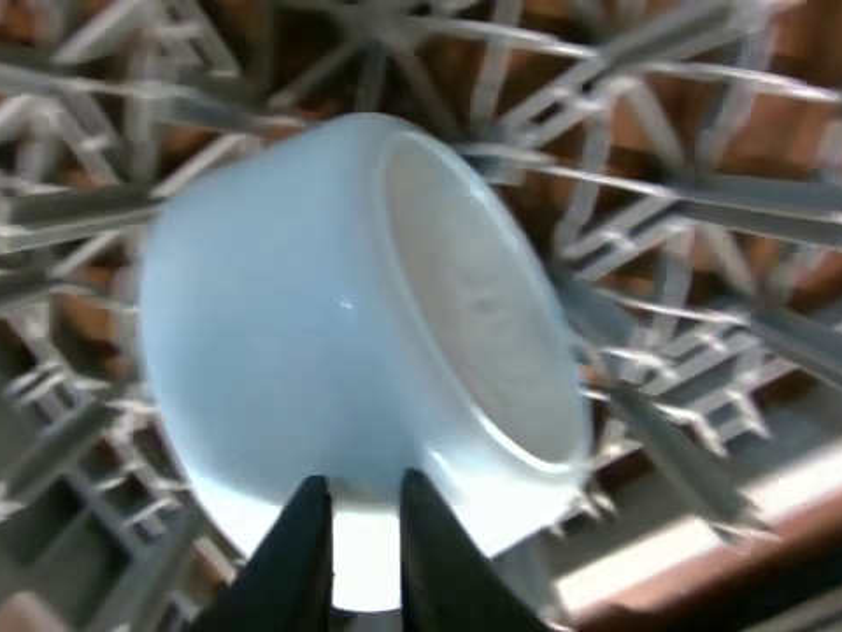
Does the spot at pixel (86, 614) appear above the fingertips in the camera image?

No

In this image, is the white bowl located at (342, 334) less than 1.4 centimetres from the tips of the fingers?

No

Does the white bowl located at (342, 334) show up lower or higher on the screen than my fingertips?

Higher

